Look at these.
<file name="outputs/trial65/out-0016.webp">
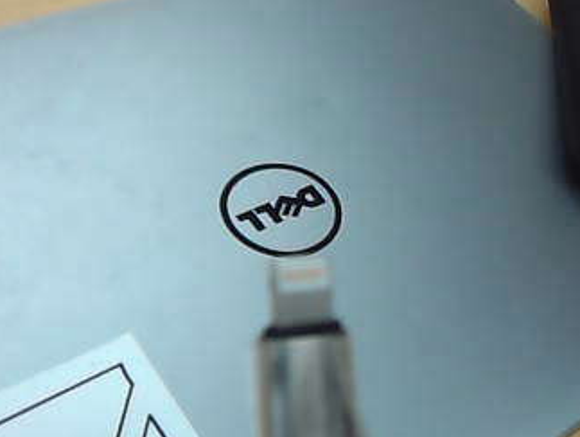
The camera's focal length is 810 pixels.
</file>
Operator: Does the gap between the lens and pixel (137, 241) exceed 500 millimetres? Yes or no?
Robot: no
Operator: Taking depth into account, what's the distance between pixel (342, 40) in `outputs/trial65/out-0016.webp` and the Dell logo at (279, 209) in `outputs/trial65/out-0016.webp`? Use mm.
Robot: Roughly 94 millimetres in a straight line.
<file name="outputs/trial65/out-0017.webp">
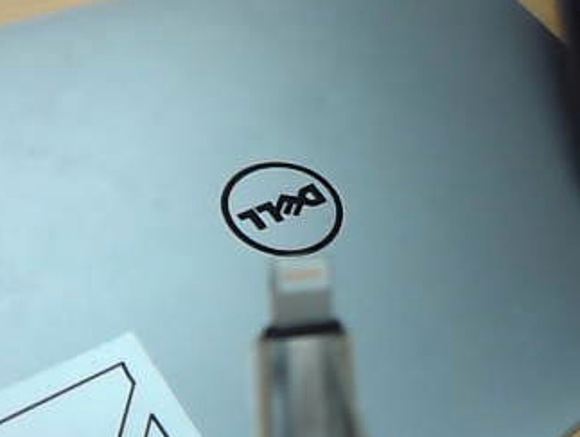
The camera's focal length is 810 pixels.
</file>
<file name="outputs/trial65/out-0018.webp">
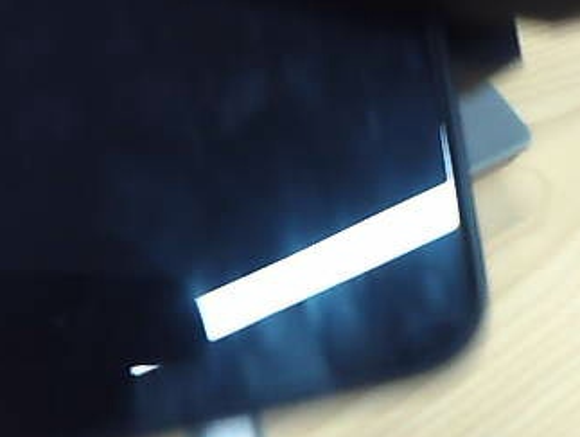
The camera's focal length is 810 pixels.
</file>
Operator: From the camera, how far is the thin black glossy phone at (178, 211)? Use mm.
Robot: Approximately 100 millimetres.
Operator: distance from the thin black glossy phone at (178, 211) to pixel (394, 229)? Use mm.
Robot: Roughly 28 millimetres in a straight line.
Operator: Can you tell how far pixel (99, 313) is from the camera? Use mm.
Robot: Close to 98 millimetres.
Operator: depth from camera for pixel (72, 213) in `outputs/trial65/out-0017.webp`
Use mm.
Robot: 263 millimetres from the camera.
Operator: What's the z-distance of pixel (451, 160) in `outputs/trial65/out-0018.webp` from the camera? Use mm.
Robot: The depth is 112 millimetres.
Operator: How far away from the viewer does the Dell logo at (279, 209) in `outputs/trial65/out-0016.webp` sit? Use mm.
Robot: Around 275 millimetres.
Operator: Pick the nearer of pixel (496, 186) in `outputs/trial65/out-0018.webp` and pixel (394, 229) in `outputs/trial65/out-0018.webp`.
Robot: Pixel (394, 229) in `outputs/trial65/out-0018.webp` is the nearer one.
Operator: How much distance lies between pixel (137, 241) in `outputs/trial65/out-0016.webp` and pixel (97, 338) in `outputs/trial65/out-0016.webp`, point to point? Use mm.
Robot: About 36 millimetres, straight-line.
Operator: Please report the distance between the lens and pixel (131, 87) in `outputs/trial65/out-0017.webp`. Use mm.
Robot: It's about 301 millimetres away.
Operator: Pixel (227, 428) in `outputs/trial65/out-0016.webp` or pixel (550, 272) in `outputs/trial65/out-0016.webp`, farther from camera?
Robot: It's pixel (550, 272) in `outputs/trial65/out-0016.webp`.
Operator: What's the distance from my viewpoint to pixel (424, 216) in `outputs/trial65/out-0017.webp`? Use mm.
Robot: It's 281 millimetres away.
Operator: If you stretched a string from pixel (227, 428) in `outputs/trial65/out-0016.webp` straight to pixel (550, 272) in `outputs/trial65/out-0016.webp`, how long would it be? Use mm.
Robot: Roughly 124 millimetres in a straight line.
